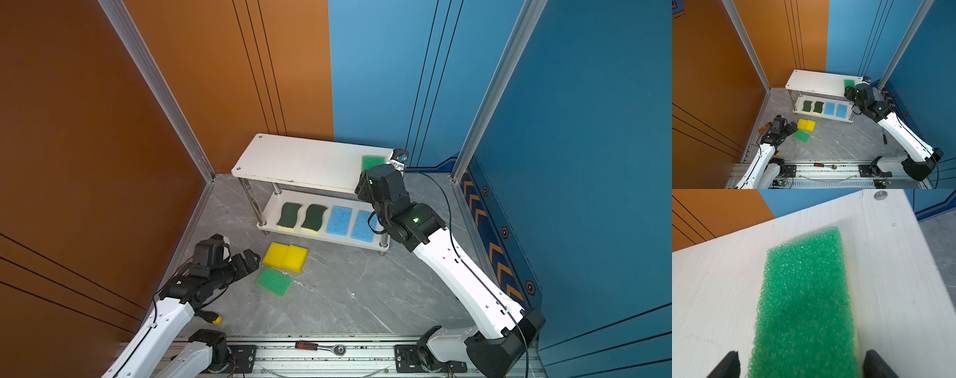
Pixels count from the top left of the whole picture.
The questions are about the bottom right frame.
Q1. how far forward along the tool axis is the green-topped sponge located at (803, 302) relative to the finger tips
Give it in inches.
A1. ~1.3 inches

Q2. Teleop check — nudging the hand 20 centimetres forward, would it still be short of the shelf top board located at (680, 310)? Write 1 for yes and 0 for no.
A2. 0

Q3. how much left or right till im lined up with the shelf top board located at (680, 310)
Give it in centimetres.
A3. 14.0 centimetres to the left

